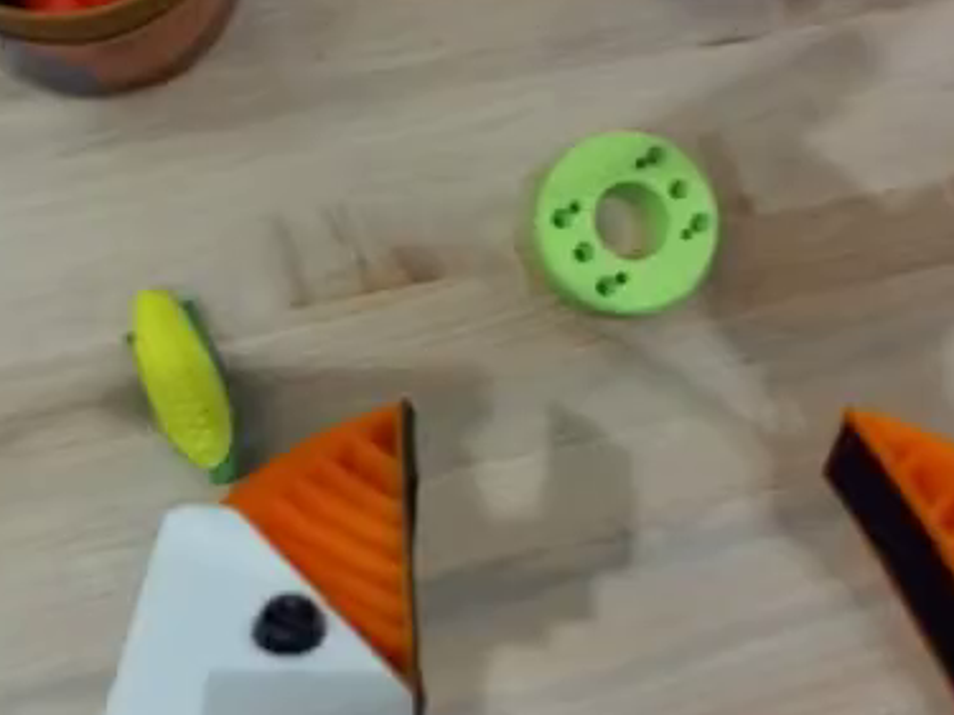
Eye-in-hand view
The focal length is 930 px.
[INFO] the vegetable - width: 0.035 m
[INFO] the vegetable actual length: 0.088 m
[INFO] the disc depth: 0.459 m
[INFO] depth to the vegetable: 0.400 m
